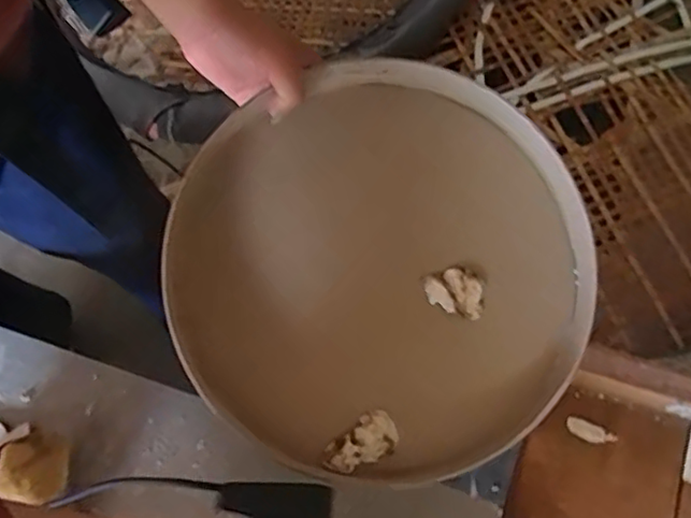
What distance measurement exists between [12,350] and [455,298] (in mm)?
426

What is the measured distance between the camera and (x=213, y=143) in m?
0.510

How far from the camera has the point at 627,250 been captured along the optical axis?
2.833 feet

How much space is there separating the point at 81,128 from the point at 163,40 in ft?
1.964

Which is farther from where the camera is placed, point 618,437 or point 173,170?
point 173,170

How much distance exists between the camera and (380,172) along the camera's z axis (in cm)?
49.3

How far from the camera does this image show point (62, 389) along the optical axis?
1.975 feet

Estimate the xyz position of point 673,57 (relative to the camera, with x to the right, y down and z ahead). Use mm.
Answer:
(512, -315, 979)

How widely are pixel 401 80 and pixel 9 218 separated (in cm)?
41.1

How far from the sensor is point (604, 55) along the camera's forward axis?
0.989m

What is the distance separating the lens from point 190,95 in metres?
1.021

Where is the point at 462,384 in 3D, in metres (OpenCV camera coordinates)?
(0.088, 0.093, 0.475)

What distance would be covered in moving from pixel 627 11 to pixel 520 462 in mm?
831

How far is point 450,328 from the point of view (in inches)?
19.00

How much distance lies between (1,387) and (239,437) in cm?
23.6

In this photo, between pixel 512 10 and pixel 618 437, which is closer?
pixel 618 437

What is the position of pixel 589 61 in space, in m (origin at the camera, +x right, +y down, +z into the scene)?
(0.381, -0.308, 0.985)

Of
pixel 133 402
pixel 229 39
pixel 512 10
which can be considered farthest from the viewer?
pixel 512 10

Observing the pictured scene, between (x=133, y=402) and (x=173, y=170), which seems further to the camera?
(x=173, y=170)

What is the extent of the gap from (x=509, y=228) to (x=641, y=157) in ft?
1.750

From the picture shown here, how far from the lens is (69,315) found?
109.8cm

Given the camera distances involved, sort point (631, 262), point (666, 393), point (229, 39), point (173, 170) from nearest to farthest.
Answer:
point (229, 39) → point (666, 393) → point (631, 262) → point (173, 170)

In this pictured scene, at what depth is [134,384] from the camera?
59.4cm
